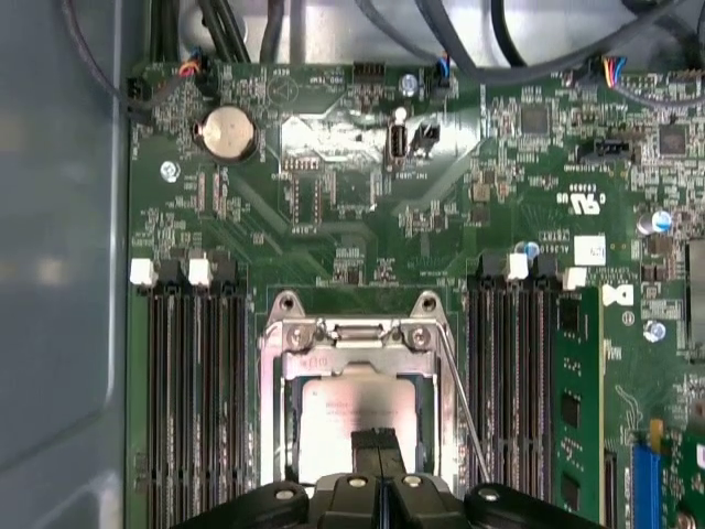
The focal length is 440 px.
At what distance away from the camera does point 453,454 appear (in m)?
0.171

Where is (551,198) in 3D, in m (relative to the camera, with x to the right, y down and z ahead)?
(0.082, -0.028, 0.176)

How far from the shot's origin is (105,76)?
0.475ft

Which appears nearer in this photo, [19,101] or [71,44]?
[19,101]

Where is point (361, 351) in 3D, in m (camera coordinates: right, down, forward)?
(0.004, 0.031, 0.166)

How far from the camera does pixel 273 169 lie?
17.3 centimetres

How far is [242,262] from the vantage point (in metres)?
0.172

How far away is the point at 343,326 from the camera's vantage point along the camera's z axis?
167 mm

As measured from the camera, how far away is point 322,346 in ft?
0.544

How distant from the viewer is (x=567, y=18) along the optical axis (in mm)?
192

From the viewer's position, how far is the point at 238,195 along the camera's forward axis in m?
0.173

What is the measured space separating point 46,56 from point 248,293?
9.8cm

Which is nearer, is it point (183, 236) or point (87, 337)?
point (87, 337)

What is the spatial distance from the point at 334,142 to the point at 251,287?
0.066 m

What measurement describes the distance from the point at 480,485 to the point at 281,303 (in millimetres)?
96

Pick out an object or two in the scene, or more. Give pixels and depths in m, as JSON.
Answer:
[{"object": "green memory stick", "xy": [573, 401], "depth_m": 0.155}, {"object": "cpu", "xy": [343, 411], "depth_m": 0.164}, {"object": "thin socket lever", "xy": [453, 369], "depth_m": 0.171}]

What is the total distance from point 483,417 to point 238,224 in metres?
0.122

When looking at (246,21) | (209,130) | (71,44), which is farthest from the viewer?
(246,21)
